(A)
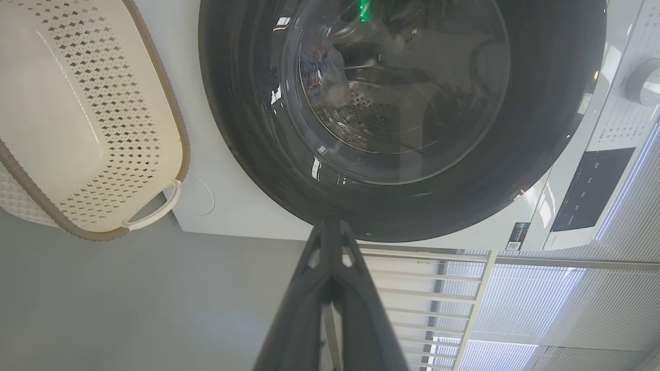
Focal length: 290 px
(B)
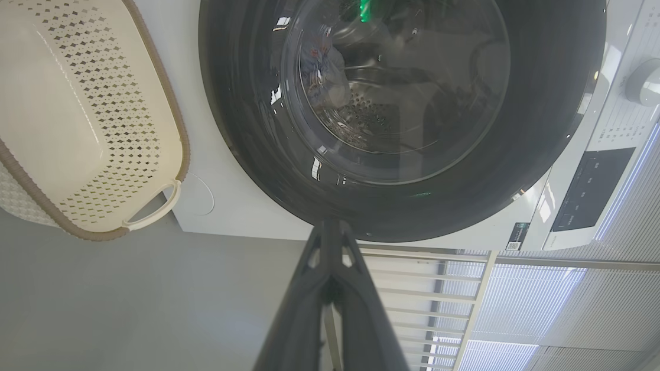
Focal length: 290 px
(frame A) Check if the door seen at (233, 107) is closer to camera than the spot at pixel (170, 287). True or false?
True.
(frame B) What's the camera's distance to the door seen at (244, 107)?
Roughly 0.389 metres from the viewpoint.
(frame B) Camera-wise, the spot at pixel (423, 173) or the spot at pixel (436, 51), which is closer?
The spot at pixel (436, 51).
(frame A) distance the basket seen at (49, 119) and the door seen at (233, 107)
Best guess: 0.258 metres.
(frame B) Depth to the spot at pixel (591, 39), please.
Approximately 0.267 metres.
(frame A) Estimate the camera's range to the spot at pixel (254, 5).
Roughly 0.326 metres.
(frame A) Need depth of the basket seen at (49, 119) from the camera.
0.392 metres, roughly.
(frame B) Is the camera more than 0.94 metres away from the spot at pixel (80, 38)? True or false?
False.
